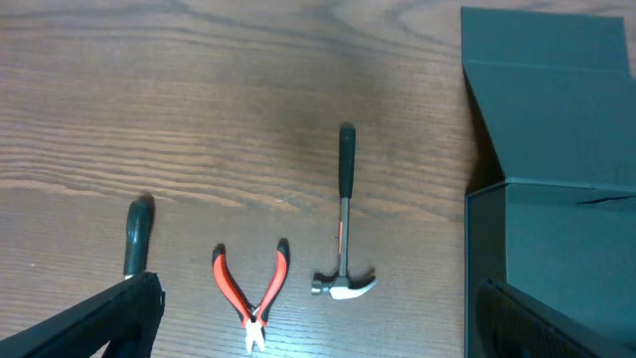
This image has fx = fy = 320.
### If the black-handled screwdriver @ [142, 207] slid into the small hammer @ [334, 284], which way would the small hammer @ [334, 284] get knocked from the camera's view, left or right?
right

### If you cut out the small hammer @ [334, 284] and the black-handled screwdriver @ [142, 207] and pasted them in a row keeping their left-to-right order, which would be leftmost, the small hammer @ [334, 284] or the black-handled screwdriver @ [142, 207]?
the black-handled screwdriver

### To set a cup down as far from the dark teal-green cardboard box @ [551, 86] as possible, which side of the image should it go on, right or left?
left

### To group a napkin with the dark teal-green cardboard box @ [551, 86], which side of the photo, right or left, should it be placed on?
right

